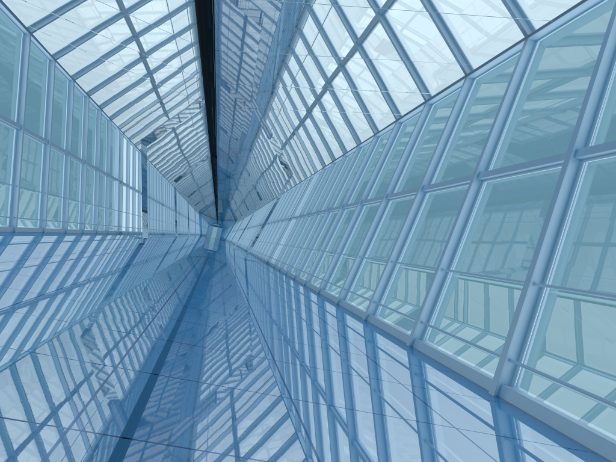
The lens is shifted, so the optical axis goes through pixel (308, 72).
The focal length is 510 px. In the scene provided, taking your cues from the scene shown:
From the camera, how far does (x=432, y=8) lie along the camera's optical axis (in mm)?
6713

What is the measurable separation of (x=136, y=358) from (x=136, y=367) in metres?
0.22

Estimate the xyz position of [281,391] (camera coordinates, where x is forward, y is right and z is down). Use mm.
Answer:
(3039, -160, 1907)

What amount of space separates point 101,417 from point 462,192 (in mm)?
33156

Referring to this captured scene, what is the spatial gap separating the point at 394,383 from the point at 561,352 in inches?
1565

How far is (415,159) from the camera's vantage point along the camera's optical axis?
30864mm

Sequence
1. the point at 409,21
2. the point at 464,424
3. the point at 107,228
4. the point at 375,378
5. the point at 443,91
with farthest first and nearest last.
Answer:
the point at 107,228, the point at 443,91, the point at 409,21, the point at 375,378, the point at 464,424

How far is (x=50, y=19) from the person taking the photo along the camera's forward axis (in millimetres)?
10481

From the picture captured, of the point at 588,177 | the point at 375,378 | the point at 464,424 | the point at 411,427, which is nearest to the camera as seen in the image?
the point at 411,427

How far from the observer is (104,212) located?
63.6 feet

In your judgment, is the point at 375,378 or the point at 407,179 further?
the point at 407,179

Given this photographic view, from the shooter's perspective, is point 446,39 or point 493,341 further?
point 493,341

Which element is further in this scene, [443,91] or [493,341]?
[493,341]

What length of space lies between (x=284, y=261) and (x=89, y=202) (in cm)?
1652

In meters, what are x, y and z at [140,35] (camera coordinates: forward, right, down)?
(9.00, -2.96, -0.64)

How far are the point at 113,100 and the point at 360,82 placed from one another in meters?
9.95

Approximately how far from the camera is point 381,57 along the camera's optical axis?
8595mm

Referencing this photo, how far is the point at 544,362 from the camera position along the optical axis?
113 feet

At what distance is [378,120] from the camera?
13346mm

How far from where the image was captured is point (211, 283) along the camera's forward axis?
28.7 ft

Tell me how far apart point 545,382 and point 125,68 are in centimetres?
3690

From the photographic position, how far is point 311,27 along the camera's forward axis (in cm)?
735

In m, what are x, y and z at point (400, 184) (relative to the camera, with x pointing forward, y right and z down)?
(28.46, 5.19, 6.30)
